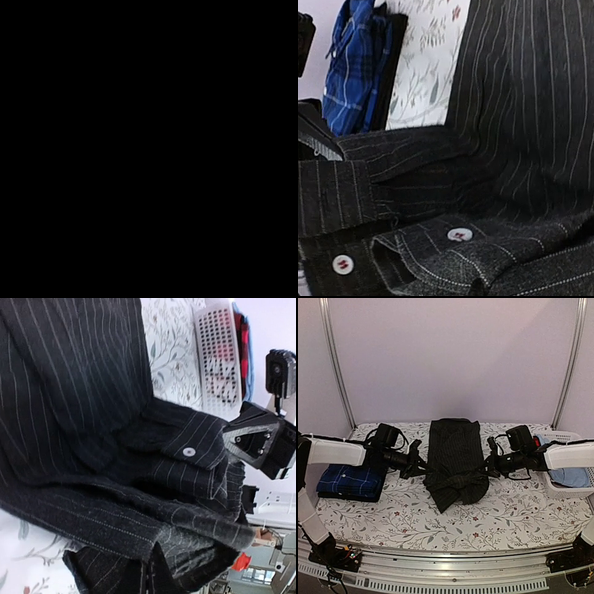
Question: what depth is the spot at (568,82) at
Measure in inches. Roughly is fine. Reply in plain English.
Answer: Maybe 7 inches.

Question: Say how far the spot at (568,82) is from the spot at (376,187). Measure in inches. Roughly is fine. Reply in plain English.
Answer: It comes to 5 inches.

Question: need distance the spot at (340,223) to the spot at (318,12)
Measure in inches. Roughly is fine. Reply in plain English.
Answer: It comes to 24 inches.

